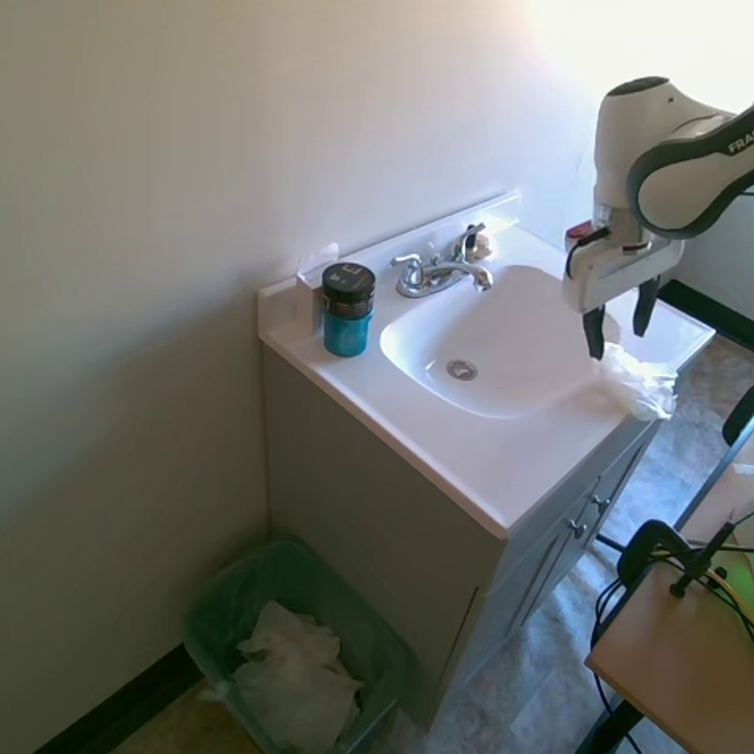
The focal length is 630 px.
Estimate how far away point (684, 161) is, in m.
0.592
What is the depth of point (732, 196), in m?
0.589
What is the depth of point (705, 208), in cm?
60.3
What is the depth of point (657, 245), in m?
0.818
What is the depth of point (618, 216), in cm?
74.3
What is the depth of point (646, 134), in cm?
68.4
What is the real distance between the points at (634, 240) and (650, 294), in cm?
13.3
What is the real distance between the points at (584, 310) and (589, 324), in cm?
5.4
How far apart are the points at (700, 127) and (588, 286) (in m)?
0.210
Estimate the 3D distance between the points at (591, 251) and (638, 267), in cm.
8.7
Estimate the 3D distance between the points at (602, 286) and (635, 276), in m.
0.061
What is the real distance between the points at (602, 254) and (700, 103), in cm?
18.6
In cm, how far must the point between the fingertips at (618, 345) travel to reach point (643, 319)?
4.9
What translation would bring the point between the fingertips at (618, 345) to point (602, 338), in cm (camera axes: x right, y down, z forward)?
-3.6, -0.6, -4.6
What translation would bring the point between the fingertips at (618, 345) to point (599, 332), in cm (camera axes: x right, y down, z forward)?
-4.3, -1.4, -5.6
